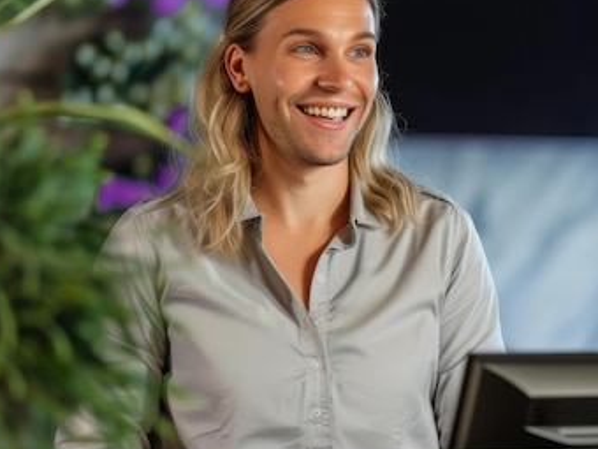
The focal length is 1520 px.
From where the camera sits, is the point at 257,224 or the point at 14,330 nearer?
the point at 14,330

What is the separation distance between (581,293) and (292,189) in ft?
8.66

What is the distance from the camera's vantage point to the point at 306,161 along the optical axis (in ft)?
8.41

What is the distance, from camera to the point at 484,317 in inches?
101

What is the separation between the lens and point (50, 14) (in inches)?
174

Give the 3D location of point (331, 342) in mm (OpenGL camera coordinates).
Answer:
(52, -189, -2430)

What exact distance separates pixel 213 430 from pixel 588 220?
9.58 feet

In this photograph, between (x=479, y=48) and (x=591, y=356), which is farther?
(x=479, y=48)

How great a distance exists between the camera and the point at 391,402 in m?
2.41

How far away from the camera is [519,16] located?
4779mm

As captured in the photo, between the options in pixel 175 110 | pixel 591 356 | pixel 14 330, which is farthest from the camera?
pixel 175 110

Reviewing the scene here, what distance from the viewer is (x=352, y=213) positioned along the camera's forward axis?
2.55 meters

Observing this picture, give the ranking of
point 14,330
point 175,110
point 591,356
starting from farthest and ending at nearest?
1. point 175,110
2. point 591,356
3. point 14,330

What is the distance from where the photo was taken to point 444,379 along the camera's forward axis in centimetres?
251

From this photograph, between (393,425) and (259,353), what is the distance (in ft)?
0.80

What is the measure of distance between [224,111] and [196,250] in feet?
1.09

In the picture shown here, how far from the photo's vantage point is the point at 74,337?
123 centimetres

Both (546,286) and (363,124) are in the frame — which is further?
(546,286)

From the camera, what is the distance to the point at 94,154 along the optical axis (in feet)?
4.12

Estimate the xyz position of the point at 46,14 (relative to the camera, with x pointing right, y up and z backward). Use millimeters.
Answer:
(-727, 604, -4420)

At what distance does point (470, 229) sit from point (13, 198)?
4.91 ft

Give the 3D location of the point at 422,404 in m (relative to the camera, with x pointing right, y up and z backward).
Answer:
(0.20, -0.29, -2.46)

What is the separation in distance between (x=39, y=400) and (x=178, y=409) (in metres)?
1.20
